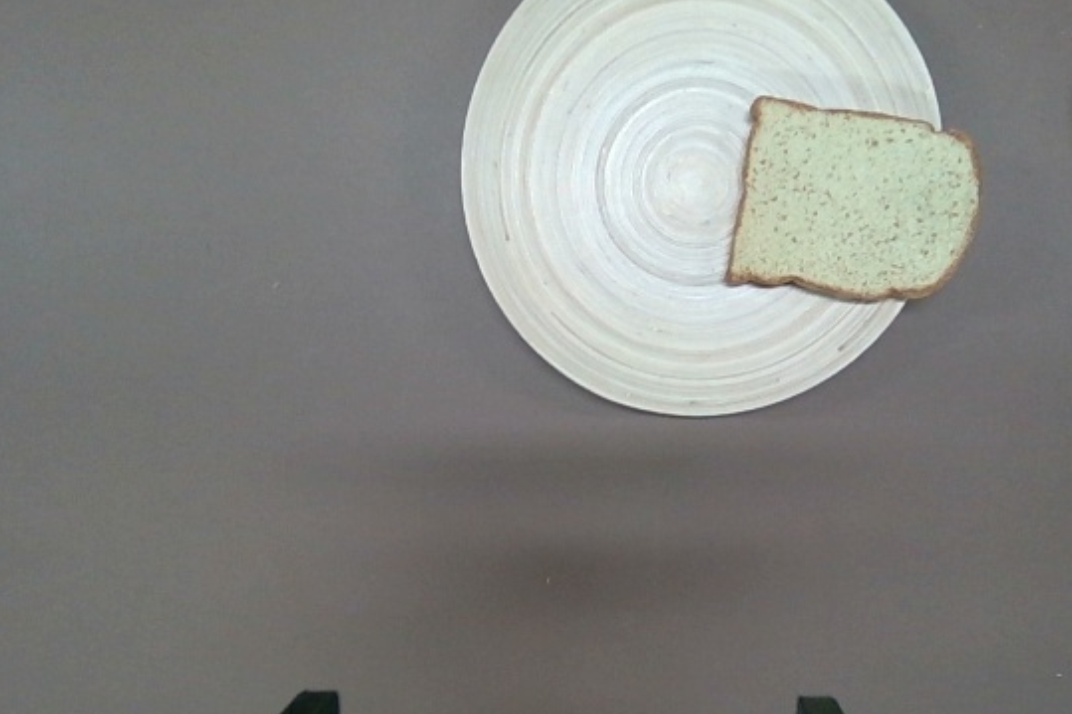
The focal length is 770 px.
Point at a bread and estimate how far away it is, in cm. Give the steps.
Pixel: (860, 205)
Edge pixels: (744, 189), (976, 224)
Size in the image = √((976 − 744)² + (224 − 189)²) = 235 px
Real size ≈ 14.1 cm
Distance = focal length × real size ÷ size in the image = 770 × 14.1 ÷ 235 = 46.2 cm
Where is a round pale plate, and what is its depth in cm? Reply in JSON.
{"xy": [621, 80], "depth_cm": 49.2}
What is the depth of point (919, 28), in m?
0.50
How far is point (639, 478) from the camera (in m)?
0.55
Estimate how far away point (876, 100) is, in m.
0.48
